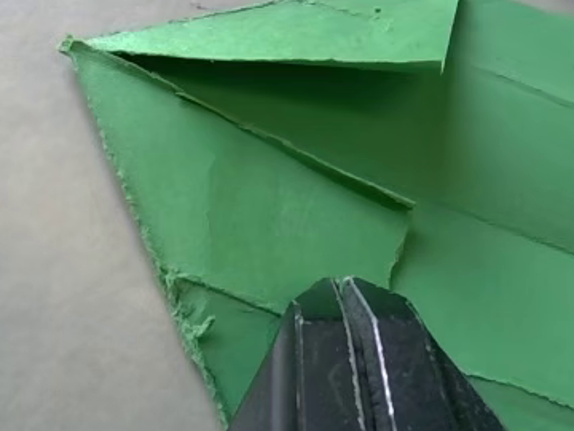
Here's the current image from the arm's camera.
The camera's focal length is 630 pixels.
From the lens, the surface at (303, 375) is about 7 centimeters away.
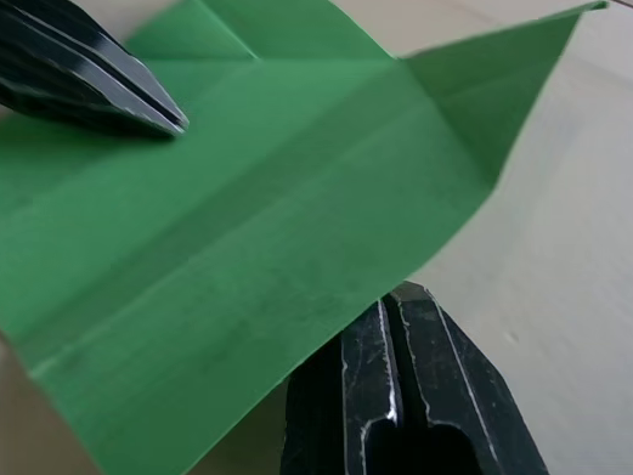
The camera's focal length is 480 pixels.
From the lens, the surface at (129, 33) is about 17 centimeters away.
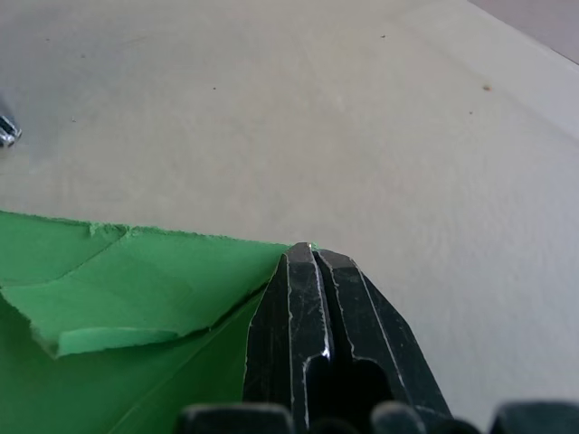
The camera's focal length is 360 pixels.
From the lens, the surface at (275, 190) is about 12 centimeters away.
